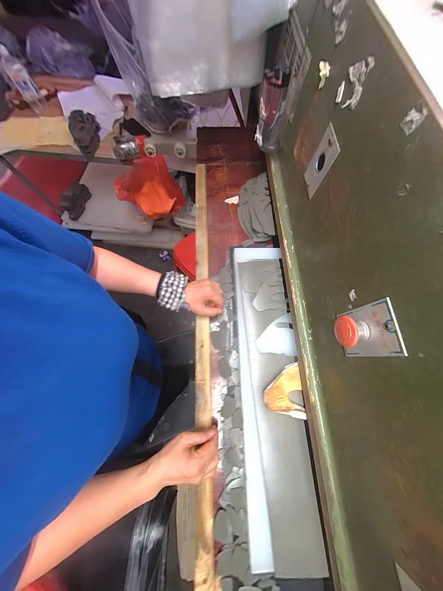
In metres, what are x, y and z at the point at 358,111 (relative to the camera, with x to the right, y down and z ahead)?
(0.175, -0.235, 0.245)

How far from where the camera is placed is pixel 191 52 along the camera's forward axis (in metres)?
0.423

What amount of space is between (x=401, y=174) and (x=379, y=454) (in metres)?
0.310

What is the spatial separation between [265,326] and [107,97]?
1.316 m

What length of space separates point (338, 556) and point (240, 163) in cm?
91.0

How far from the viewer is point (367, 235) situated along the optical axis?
0.234 m

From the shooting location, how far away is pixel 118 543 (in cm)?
65.1

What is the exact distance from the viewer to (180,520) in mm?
987

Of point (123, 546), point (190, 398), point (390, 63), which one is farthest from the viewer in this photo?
point (190, 398)

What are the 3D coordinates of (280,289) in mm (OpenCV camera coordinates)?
(141, -14, 458)

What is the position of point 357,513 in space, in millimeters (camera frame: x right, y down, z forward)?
(190, 303, 267)

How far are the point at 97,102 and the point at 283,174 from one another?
3.507ft

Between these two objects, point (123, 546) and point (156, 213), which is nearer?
point (123, 546)

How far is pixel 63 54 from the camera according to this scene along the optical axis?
4.322 feet

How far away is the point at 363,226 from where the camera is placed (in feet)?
0.780

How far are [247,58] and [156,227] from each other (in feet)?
3.428

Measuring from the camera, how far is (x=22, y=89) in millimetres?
806

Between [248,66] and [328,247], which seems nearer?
[328,247]

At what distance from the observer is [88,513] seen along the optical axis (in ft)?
0.906

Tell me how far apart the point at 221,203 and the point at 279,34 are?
37.7 centimetres

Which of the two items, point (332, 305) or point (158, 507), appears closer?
point (332, 305)

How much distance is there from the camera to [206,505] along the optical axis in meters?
0.349

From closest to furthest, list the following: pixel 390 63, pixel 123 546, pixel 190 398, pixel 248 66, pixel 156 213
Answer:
pixel 390 63, pixel 248 66, pixel 123 546, pixel 156 213, pixel 190 398
